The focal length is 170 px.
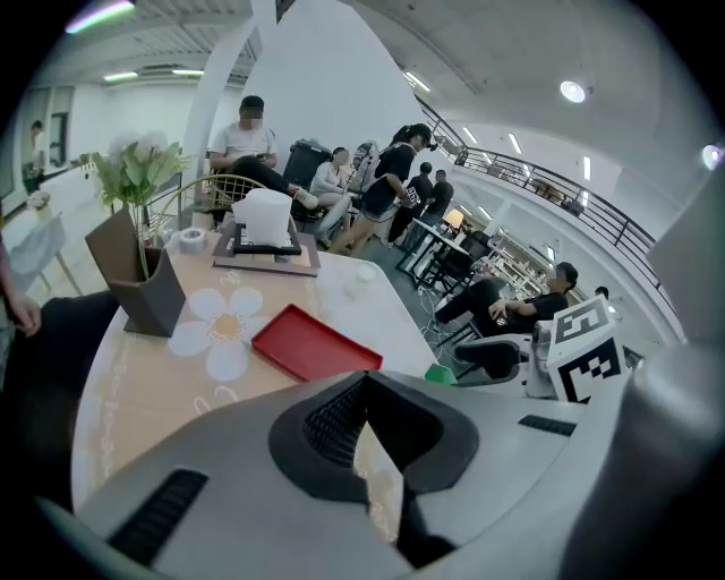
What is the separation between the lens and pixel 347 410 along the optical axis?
0.262ft

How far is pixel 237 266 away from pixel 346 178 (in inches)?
90.38

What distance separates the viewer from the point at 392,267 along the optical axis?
2428 millimetres

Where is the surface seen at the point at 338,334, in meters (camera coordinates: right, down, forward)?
(-0.045, 0.083, 0.295)

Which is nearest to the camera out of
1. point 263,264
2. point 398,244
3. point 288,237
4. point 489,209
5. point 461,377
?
point 263,264

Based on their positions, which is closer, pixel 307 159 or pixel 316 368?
pixel 316 368

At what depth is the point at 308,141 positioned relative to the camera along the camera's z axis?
1819 millimetres

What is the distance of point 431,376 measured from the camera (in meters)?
0.21

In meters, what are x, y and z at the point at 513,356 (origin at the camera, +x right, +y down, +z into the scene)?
(0.183, 0.083, 0.160)

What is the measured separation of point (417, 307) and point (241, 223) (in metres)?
1.81

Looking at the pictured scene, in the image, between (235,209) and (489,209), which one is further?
(489,209)

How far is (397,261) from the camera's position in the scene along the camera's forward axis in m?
2.72

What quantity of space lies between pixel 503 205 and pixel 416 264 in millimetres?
3379

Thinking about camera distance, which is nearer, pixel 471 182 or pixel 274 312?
pixel 274 312

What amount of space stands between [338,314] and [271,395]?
0.28 metres

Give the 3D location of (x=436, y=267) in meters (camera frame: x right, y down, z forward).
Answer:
(1.110, -0.308, 2.460)

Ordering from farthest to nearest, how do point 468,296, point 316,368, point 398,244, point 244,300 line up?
point 398,244
point 468,296
point 244,300
point 316,368

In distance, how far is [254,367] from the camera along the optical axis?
0.20 meters

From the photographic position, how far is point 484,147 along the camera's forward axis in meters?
3.48

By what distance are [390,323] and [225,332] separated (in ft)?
1.07

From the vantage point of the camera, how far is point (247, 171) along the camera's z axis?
86.1 cm

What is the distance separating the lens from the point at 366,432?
0.20m

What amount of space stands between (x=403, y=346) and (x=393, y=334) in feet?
0.11
